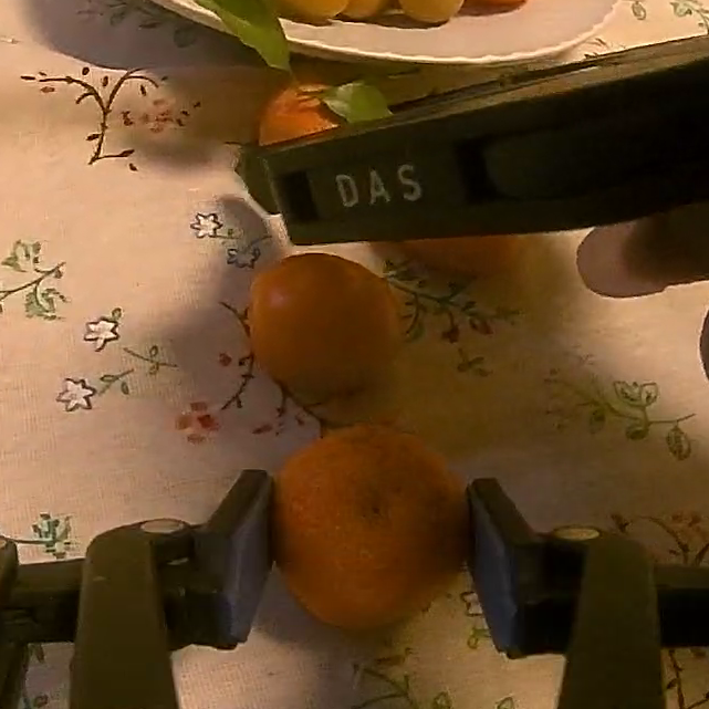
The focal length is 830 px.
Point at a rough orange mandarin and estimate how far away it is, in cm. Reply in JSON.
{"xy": [367, 544], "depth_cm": 13.4}
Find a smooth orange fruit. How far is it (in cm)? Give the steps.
Pixel: (323, 329)
Edges: (250, 331), (399, 325)
Span in the image = sqrt((399 - 250)^2 + (331 - 325)^2) = 149 px
Real span: about 3.4 cm
Distance = focal length * real span / span in the image = 830 * 3.4 / 149 = 18.9 cm
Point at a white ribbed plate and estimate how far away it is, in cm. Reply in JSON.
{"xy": [539, 35], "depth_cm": 25.7}
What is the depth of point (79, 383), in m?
0.19
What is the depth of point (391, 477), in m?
0.14
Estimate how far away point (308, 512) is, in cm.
13.7
